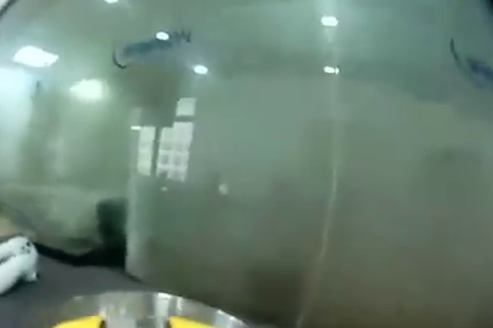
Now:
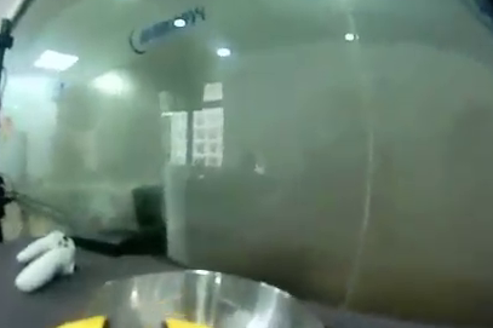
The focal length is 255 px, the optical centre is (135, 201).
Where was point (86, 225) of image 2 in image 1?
[48, 230]
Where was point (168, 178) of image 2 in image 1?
[134, 191]
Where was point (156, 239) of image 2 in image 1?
[116, 251]
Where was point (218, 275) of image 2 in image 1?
[176, 295]
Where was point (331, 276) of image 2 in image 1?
[285, 299]
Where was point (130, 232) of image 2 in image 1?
[91, 244]
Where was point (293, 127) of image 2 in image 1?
[261, 157]
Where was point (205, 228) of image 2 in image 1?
[165, 243]
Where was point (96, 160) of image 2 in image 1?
[63, 165]
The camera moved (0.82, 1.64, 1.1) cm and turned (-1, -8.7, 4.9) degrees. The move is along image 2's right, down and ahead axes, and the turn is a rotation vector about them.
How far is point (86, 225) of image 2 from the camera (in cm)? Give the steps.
Match in image 1: (48, 230)
Lens distortion: small
With the camera's turn undone = (48, 230) rotated by (1, 8.7, -4.9) degrees = (92, 230)
Shift in x = 92 - 86 = 6 px, too small to triangulate
Depth: about 87.3 cm
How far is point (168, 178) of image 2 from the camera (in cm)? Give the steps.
Match in image 1: (134, 191)
Lens distortion: small
With the camera's turn undone = (134, 191) rotated by (1, 8.7, -4.9) degrees = (172, 185)
Shift in y = 185 - 178 = 7 px, too small to triangulate
Depth: about 56.7 cm
